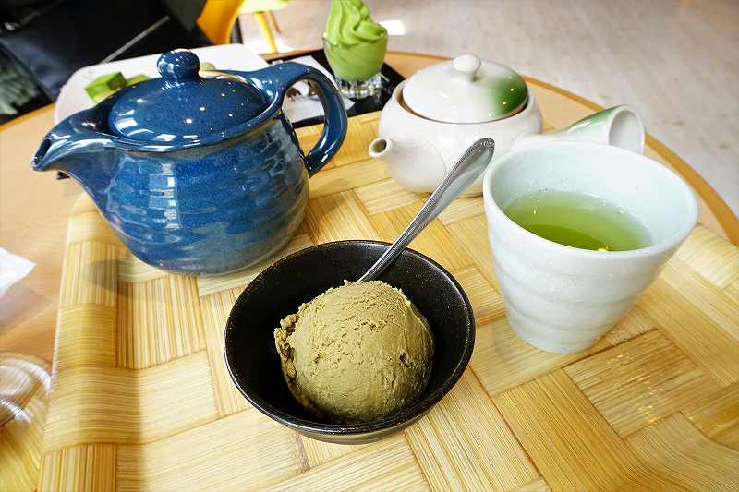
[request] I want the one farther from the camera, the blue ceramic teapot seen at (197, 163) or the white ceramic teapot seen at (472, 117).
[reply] the white ceramic teapot
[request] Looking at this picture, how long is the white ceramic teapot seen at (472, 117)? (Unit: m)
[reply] about 0.149 m
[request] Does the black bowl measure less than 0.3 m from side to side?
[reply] yep
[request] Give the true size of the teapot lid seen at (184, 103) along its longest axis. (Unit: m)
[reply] about 0.073 m
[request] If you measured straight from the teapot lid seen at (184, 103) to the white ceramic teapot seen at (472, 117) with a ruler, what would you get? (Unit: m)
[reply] about 0.160 m
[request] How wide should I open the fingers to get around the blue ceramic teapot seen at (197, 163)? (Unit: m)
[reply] about 0.143 m
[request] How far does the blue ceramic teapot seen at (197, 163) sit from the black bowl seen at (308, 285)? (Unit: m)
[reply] about 0.077 m
